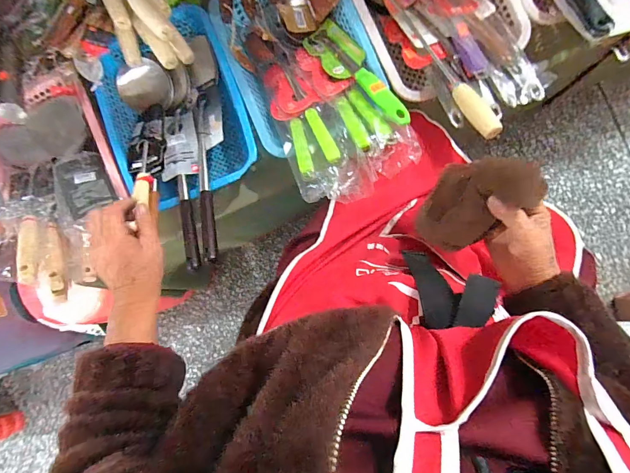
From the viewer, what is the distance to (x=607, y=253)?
3.080 ft

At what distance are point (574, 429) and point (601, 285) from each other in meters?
1.03

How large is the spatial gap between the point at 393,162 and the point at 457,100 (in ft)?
0.41

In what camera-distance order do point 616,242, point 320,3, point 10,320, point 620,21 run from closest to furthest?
point 620,21
point 320,3
point 10,320
point 616,242

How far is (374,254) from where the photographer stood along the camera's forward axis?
0.42 m

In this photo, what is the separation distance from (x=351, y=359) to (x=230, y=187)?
1.738 feet

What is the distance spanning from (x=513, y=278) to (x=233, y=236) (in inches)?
35.01

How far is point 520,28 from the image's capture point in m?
0.52

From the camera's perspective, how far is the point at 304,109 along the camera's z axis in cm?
55.0

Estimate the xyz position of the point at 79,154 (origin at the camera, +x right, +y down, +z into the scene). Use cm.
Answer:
(-42.2, -14.7, 62.2)

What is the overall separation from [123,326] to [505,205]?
0.44 meters

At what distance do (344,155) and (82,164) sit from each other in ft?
1.53

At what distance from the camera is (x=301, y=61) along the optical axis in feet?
1.96

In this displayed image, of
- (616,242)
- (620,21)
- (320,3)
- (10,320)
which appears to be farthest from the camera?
(616,242)

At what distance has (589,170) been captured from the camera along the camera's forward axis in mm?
958

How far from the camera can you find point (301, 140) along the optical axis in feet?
1.77

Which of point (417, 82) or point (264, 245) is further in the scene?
point (264, 245)

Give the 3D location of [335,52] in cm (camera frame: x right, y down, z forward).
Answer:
(3.5, -30.6, 57.3)

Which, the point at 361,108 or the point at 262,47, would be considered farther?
the point at 262,47

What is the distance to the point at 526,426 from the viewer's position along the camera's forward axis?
18.4 centimetres

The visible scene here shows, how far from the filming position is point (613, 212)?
0.94m

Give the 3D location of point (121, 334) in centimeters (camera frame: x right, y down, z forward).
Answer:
(-21.8, 11.1, 38.1)

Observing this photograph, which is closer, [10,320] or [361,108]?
[361,108]
